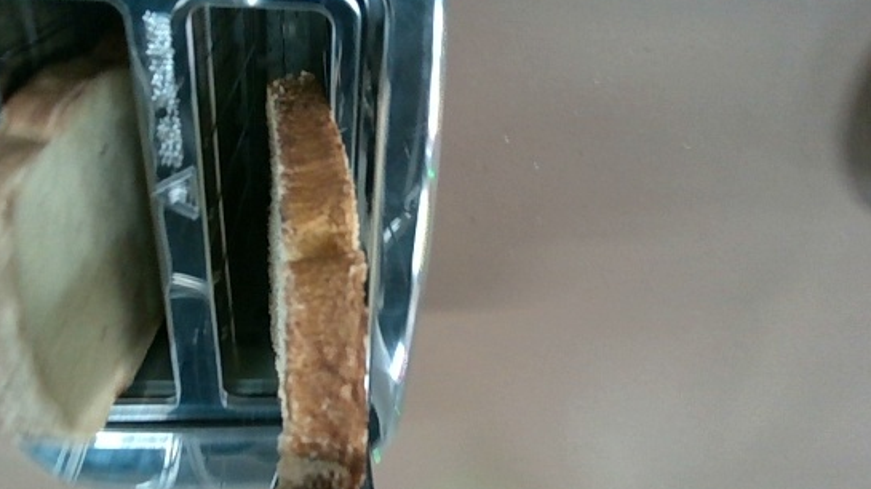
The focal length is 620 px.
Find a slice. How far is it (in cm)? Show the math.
Position in the image: (47, 272)
Opposite edges: (21, 90), (68, 437)
Span in pixels = sqrt((68 - 21)**2 + (437 - 90)**2) = 350 px
Real span ~ 9.7 cm
Depth = focal length * real span / span in pixels = 620 * 9.7 / 350 = 17.2 cm
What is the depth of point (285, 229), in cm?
11.7
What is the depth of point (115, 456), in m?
0.231
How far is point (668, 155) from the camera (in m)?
0.388
